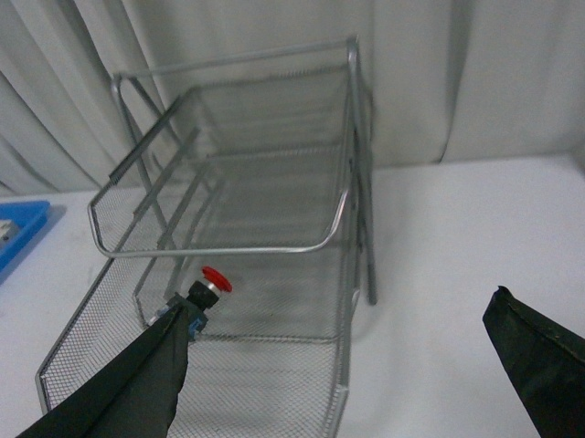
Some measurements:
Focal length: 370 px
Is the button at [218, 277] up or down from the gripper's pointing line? down
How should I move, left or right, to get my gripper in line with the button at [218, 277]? left
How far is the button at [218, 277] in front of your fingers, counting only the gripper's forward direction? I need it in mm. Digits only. 200
